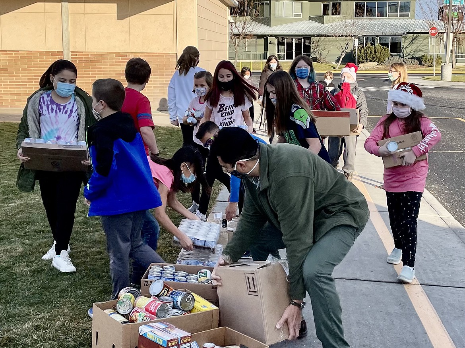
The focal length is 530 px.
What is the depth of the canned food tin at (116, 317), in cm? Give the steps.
Edges: (105, 309), (127, 323)
Actual span: about 15.7 cm
Span in pixels = sqrt((127 - 105)^2 + (323 - 309)^2) = 26 px
Distance = focal length * actual span / span in pixels = 530 * 15.7 / 26 = 320.0 cm
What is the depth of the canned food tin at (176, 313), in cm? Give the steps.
Edges: (166, 314), (184, 312)
Actual span: about 10.9 cm
Span in pixels = sqrt((184 - 166)^2 + (314 - 312)^2) = 18 px
Distance = focal length * actual span / span in pixels = 530 * 10.9 / 18 = 320.9 cm
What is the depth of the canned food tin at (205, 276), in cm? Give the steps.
Edges: (197, 275), (211, 275)
Actual span: about 10.1 cm
Span in pixels = 211 - 197 = 14 px
Distance = focal length * actual span / span in pixels = 530 * 10.1 / 14 = 382.4 cm
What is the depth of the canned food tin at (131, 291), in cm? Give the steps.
Edges: (118, 293), (141, 294)
Actual span: about 14.9 cm
Span in pixels = sqrt((141 - 118)^2 + (294 - 293)^2) = 23 px
Distance = focal length * actual span / span in pixels = 530 * 14.9 / 23 = 343.3 cm
